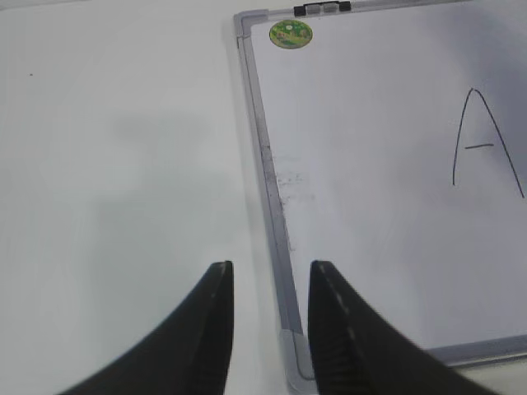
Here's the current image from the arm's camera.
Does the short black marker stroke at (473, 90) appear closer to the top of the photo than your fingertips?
Yes.
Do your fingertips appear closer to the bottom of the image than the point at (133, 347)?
No.
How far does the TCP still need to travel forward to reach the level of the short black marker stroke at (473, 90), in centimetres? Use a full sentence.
Counting only the direction the gripper points, the short black marker stroke at (473, 90) is ahead of the jaw tips by 37.1 cm.
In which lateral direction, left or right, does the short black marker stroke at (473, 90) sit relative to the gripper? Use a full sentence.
With respect to the fingers, the short black marker stroke at (473, 90) is located on the right.
